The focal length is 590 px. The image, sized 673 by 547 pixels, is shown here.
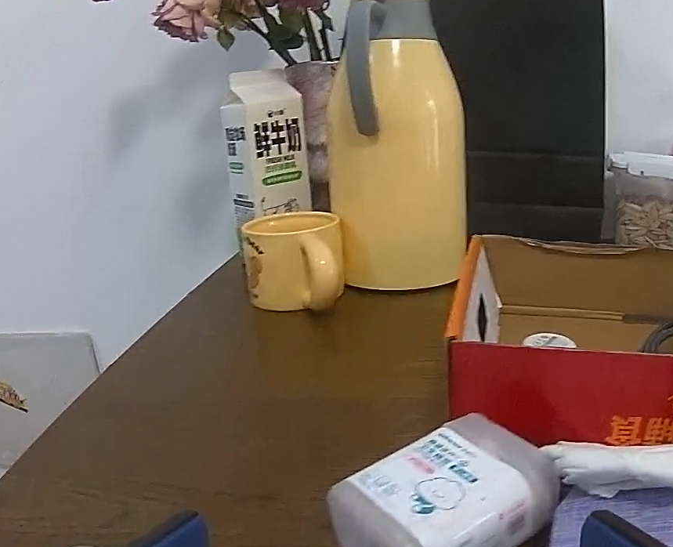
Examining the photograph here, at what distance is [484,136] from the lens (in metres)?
0.67

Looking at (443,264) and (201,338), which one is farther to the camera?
(443,264)

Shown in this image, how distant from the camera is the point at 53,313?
1.01m

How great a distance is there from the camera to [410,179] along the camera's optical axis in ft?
1.82

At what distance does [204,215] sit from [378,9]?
1.546 ft

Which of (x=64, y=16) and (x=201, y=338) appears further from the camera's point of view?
(x=64, y=16)

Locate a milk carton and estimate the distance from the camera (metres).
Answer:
(267, 150), 0.653 metres

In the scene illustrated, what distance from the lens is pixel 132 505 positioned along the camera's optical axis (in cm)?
29.7

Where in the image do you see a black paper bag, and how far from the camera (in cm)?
(526, 107), 64.6 cm

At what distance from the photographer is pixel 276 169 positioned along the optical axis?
66.3 centimetres

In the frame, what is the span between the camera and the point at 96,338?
1005 millimetres

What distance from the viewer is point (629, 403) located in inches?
10.63

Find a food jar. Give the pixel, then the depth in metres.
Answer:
(655, 201), 0.620 metres

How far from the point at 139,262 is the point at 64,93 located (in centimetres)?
32.1

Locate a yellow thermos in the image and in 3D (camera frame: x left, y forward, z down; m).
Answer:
(396,162), at (-0.056, 0.550, -0.106)

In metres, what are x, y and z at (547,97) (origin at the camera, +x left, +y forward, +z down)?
(-0.239, 0.635, -0.214)

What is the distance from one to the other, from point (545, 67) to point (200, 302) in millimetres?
470

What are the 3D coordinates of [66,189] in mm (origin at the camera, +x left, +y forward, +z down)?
(464, 927, -158)

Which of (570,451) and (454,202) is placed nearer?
(570,451)

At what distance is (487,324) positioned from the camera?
42.0 cm

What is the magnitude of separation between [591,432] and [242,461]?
20.0cm

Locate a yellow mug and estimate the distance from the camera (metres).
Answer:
(291, 260), 0.538 metres
